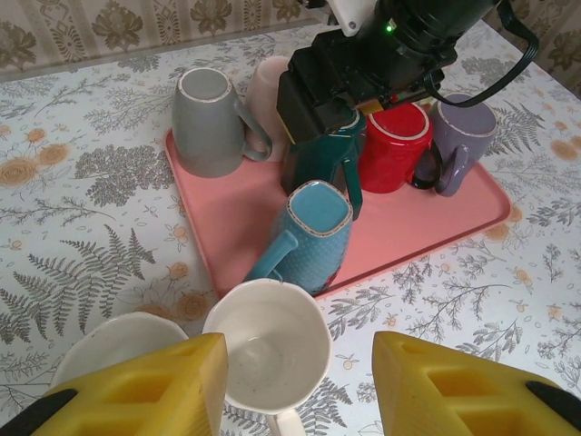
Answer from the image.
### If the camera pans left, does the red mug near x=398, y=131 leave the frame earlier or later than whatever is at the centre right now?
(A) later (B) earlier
B

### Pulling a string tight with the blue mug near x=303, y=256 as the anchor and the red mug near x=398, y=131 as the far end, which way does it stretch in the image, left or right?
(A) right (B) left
A

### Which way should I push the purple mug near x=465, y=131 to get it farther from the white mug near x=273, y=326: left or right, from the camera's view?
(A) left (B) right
B

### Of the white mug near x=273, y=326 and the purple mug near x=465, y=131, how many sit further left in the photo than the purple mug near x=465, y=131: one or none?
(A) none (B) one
B

